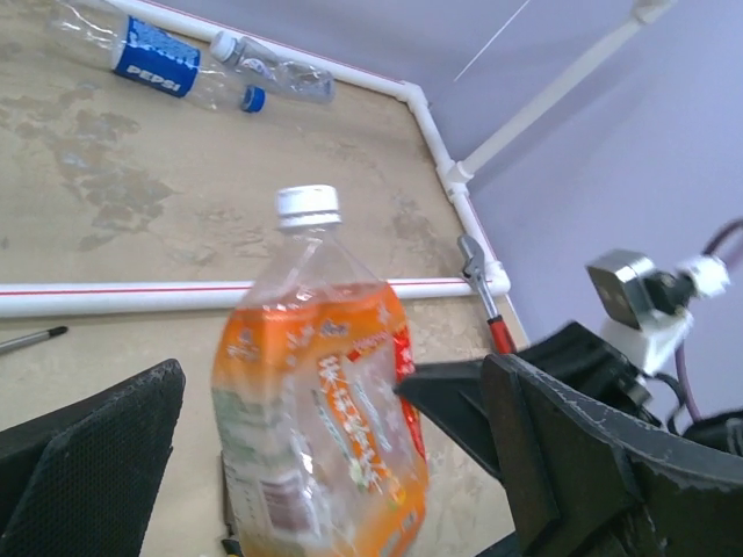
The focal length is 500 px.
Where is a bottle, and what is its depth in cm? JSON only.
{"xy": [320, 429], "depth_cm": 22.7}
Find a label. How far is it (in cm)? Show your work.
Location: (159, 60)
Endpoints: (148, 85), (167, 34)
Size in the image = sqrt((167 - 148)^2 + (85 - 34)^2) = 54 px
True size ≈ 5.7 cm
Depth = focal length * true size / size in the image = 500 * 5.7 / 54 = 52.8 cm
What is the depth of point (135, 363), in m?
0.409
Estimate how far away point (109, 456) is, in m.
0.099
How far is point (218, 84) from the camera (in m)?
0.614
